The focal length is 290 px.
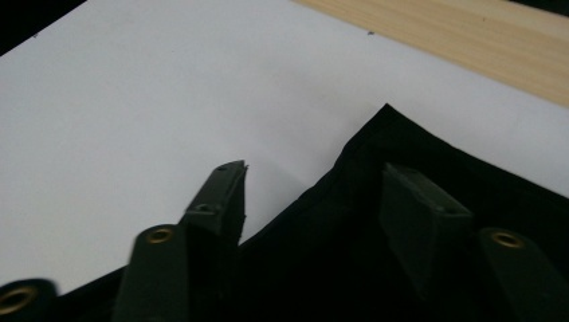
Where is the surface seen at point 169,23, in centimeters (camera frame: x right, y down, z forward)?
(-7.8, -9.4, 19.9)

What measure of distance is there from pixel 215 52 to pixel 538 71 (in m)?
0.190

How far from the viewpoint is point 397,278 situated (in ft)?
0.282

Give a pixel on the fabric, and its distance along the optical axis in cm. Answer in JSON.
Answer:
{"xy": [363, 177], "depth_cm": 10.0}

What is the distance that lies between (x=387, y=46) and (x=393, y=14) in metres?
0.063

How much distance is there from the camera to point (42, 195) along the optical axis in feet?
0.475

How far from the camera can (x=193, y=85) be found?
168 millimetres

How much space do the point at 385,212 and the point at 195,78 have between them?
13.3 centimetres

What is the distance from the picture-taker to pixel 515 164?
0.121m

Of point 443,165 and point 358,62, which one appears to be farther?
point 358,62

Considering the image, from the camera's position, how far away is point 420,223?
0.070m

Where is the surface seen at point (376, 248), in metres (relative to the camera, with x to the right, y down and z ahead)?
(0.029, 0.027, 0.091)

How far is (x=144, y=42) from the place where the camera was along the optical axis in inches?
7.58

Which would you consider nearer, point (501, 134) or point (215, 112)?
point (501, 134)

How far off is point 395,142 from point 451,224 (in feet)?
0.159

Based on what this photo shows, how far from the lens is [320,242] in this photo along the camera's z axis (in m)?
0.093

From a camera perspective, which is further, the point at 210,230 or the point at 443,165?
the point at 443,165

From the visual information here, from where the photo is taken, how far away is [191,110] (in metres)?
0.159
